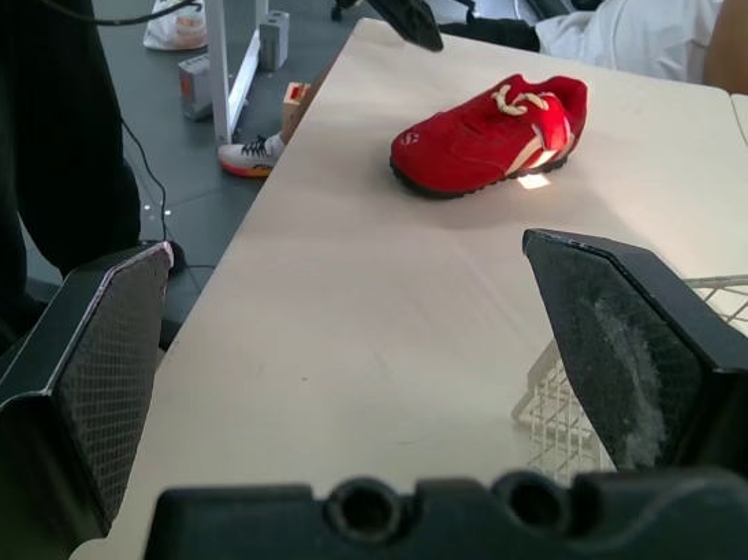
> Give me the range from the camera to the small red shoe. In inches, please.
15.4
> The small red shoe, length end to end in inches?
6.1
